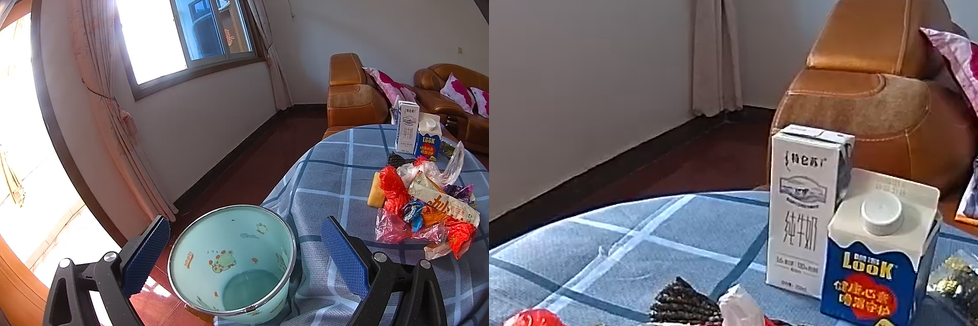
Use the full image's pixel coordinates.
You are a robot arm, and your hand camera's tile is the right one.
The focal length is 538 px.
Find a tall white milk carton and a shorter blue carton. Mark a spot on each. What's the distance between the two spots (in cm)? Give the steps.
Tall white milk carton: pixel (804, 213), depth ≈ 41.5 cm
Shorter blue carton: pixel (876, 265), depth ≈ 38.3 cm
Difference in the image plane ≈ 6.3 cm
Depth difference = 41.5 - 38.3 = 3.2 cm
Straight-line distance = √(difference in the image plane² + depth difference²) = √(6.3² + 3.2²) = 7.1 cm
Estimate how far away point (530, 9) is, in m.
1.597
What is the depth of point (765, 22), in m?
2.604
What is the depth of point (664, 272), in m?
0.468
